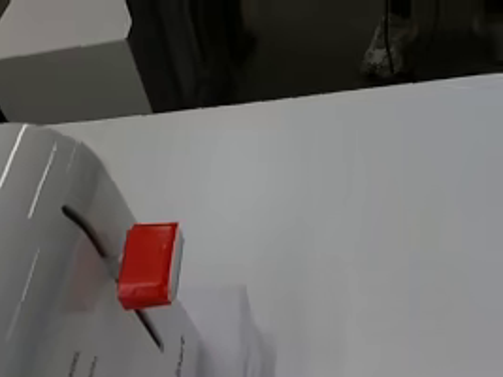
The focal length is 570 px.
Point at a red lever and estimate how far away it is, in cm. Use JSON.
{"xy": [151, 264], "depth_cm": 21.8}
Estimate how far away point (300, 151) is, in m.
0.521
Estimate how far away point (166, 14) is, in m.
1.267
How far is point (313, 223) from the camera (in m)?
0.466
